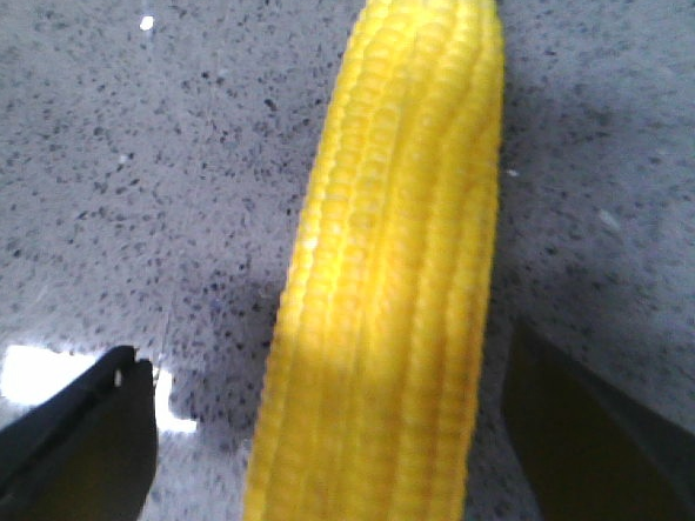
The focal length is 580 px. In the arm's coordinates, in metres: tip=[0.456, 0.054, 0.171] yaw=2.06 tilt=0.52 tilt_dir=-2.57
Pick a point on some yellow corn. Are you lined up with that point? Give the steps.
Yellow corn: pixel (369, 398)
Spot straight below the gripper: (330, 382)
Gap right in the picture ~ 0.008 m
Gap up in the picture ~ -0.003 m
Picture right, in the arm's axes = (cos(yaw), sin(yaw)) = (cos(2.06), sin(2.06)) = (-0.470, 0.883)
Picture up, in the arm's axes = (-sin(yaw), cos(yaw)) = (-0.883, -0.470)
Move = gap right * picture right + gap up * picture up = 0.008 * (-0.470, 0.883) + (-0.003) * (-0.883, -0.470) = (-0.001, 0.008) m
New position = tip + move = (0.456, 0.054) + (-0.001, 0.008) = (0.455, 0.062) m
Length of the move = sqrt((-0.001)**2 + 0.008**2) = 0.008 m
Lined up (within 0.02 m)? 0.008 < 0.02, so yes
